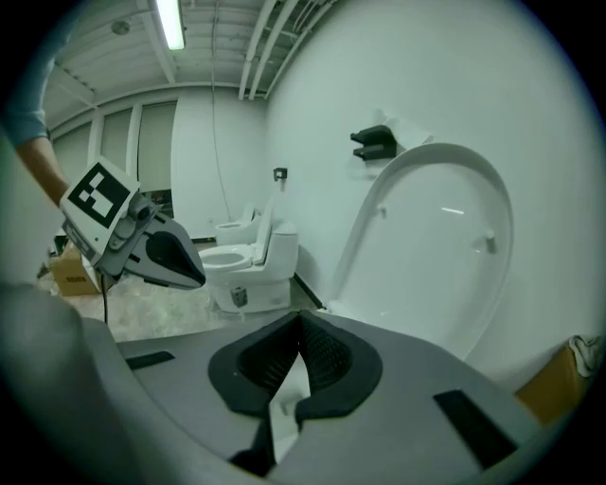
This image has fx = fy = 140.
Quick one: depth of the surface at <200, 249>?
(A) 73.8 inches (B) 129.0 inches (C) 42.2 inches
(A) 73.8 inches
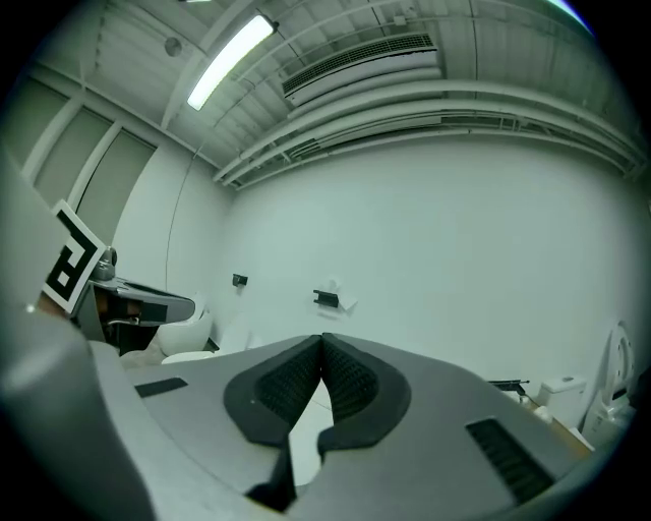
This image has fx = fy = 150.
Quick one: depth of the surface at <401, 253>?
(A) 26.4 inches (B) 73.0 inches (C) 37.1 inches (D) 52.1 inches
(C) 37.1 inches
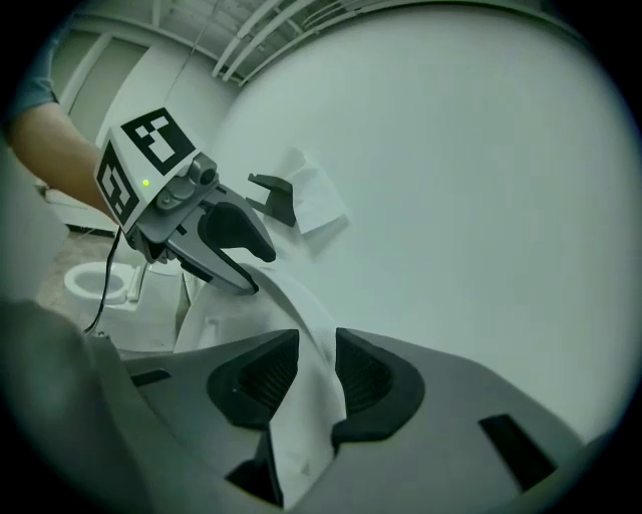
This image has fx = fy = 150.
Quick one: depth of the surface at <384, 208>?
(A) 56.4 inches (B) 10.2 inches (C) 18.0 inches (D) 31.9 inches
(B) 10.2 inches
